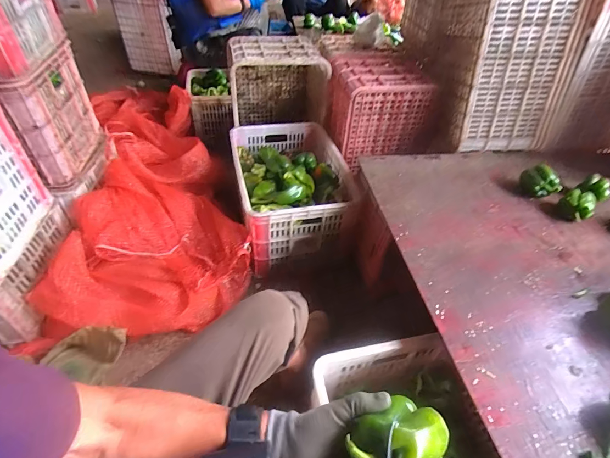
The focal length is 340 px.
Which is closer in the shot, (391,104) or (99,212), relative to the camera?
(99,212)

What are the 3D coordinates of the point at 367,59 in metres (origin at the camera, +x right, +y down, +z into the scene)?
(0.245, -0.663, 1.312)

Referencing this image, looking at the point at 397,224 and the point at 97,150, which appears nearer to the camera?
the point at 397,224

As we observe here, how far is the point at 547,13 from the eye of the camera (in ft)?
3.007

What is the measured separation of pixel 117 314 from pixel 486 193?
1044mm

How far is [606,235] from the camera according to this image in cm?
84.2

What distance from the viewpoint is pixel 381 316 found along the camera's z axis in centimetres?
118.5

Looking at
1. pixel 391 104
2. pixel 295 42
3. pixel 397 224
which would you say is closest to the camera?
pixel 397 224

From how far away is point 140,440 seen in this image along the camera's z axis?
34.8 cm

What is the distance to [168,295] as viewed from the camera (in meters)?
0.933

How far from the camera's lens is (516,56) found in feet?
3.180

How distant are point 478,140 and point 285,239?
27.59 inches

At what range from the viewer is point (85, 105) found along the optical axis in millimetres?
1113

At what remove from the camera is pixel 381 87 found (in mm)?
1111

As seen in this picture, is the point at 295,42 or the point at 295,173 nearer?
the point at 295,173

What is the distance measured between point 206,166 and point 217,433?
1040 millimetres

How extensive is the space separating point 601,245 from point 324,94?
1.034 meters

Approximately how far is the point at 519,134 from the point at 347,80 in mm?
593

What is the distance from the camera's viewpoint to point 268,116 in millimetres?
1703

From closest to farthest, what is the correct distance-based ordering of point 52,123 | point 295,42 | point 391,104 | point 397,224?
1. point 397,224
2. point 52,123
3. point 391,104
4. point 295,42

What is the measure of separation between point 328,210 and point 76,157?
79.6 cm

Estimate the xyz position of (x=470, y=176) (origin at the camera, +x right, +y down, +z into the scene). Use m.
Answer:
(0.492, -0.156, 0.998)

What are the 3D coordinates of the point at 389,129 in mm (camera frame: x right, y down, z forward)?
(303, -358, 1213)
